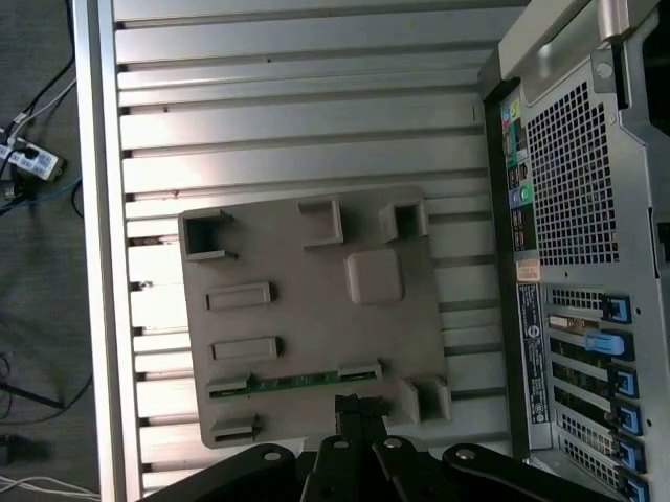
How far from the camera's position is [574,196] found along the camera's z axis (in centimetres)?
26.6

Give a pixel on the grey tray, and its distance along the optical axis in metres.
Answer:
(315, 315), 0.360 metres

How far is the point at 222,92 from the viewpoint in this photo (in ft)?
1.23

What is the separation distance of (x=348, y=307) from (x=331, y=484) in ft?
0.88

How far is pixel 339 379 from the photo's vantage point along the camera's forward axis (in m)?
0.34

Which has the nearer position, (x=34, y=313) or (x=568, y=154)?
(x=568, y=154)

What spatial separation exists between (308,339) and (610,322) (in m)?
0.22

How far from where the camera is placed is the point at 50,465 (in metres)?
1.16

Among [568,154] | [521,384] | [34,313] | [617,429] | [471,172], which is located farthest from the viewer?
[34,313]

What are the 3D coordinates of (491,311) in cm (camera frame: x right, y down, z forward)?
(14.2, 4.9, 37.1)

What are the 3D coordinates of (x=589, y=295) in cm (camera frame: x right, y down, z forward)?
(16.6, 2.5, 26.5)

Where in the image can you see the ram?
[285,384]

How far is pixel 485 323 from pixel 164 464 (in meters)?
0.31

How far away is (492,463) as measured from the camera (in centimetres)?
10.9

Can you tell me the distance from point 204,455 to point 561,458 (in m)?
0.30

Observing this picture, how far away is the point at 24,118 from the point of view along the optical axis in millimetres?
1185

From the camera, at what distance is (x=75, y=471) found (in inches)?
45.64

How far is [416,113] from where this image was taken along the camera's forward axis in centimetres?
37.6

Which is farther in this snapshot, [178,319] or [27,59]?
[27,59]
